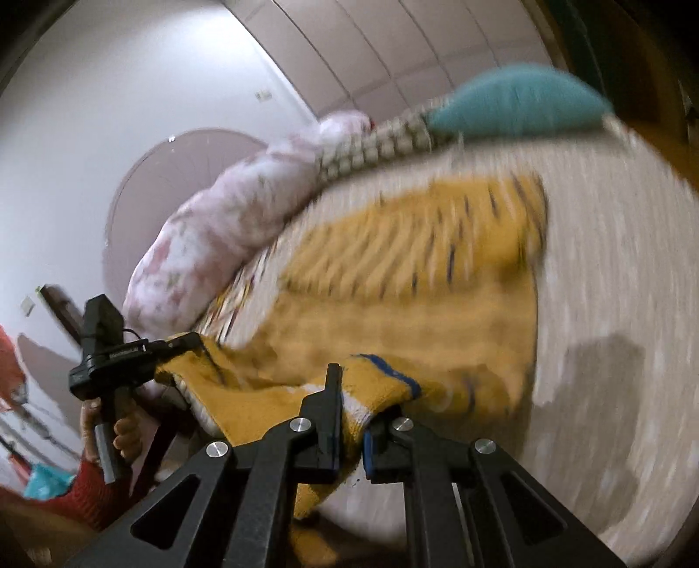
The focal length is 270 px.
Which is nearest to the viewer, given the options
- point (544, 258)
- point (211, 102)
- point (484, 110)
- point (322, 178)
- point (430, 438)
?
point (430, 438)

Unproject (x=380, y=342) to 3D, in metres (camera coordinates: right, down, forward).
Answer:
(0.035, 0.047, 0.268)

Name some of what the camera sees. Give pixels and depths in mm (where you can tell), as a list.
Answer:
- beige dotted bedspread (612,262)
- pink floral duvet (227,227): 681 mm

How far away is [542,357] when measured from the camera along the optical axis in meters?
0.179

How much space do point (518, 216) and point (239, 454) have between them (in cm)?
34.0

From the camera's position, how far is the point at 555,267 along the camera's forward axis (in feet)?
0.730

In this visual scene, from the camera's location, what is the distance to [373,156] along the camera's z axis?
0.677m

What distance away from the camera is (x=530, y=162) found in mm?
374

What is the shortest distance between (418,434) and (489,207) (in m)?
0.322

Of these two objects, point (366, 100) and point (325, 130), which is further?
point (366, 100)

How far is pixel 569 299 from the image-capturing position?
191 mm

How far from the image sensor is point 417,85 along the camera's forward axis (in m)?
1.751

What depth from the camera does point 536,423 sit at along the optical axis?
0.147 metres

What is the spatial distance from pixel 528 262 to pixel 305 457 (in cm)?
28.4

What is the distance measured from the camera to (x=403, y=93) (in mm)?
1868

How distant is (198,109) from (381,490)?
7.517 feet

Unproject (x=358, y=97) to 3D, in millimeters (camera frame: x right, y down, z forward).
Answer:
(114, -1927, 2066)

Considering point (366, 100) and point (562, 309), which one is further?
point (366, 100)
